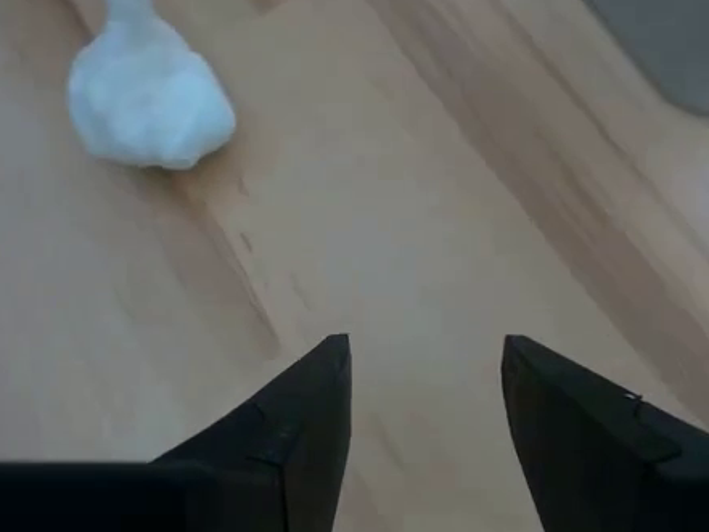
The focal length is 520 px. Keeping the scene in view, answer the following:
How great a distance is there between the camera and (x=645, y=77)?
22.4 cm

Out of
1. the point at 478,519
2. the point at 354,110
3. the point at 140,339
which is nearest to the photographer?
the point at 478,519

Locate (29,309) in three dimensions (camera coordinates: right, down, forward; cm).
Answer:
(-12.8, 1.7, 21.3)

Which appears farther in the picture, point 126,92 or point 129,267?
point 129,267

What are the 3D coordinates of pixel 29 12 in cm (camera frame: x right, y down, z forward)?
(-15.2, -11.9, 25.3)

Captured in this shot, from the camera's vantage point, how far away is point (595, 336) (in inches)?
7.68

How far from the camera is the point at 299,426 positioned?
0.07 meters

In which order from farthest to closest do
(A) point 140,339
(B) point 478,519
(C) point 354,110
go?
(C) point 354,110 > (A) point 140,339 > (B) point 478,519

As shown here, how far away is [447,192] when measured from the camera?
0.21 meters

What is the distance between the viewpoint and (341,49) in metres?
0.24

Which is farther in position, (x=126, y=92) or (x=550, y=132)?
(x=550, y=132)

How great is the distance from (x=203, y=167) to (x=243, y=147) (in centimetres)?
1.9

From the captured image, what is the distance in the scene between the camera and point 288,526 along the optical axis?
62 mm

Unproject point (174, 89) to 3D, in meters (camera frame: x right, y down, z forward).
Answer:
(-0.065, -0.065, 0.195)

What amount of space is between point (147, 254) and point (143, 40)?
0.264 feet

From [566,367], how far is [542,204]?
0.14m

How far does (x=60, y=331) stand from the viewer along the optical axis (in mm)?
210

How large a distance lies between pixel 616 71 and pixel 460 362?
0.15m

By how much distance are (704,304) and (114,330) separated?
23.0 centimetres

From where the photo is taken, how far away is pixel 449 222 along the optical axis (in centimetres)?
21.1

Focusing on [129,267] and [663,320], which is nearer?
[663,320]

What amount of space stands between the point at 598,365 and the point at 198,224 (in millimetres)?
167

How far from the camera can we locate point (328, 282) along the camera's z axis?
0.683ft
